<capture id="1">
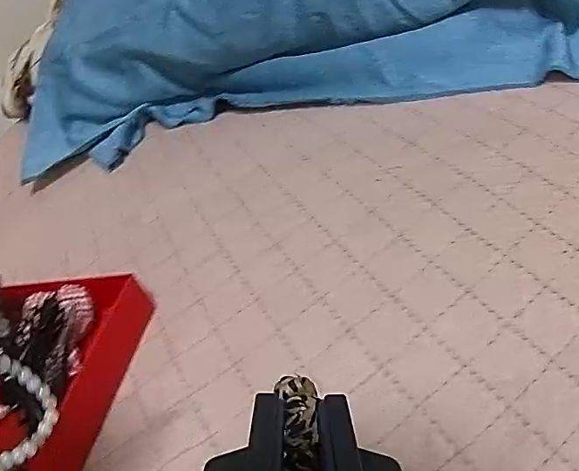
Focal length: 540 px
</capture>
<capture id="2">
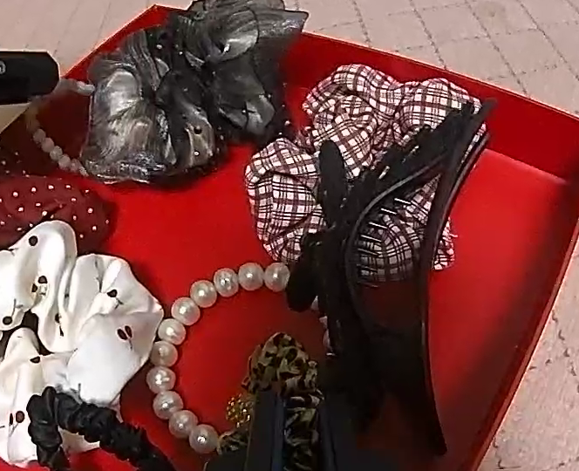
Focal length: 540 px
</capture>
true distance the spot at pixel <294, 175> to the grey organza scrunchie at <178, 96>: 61 mm
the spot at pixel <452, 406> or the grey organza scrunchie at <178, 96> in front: The spot at pixel <452, 406>
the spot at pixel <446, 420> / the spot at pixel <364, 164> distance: 91 mm
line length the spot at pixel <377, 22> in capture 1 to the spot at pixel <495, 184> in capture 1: 241 mm
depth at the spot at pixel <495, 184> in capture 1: 349 mm
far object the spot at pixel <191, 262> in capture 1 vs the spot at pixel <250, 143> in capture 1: The spot at pixel <250, 143> in capture 1
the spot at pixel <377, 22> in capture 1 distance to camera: 502 mm
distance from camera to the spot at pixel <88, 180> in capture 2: 233 mm
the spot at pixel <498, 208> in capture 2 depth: 194 mm
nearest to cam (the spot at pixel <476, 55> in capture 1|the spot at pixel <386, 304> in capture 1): The spot at pixel <386, 304> in capture 1
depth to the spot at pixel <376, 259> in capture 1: 342 mm
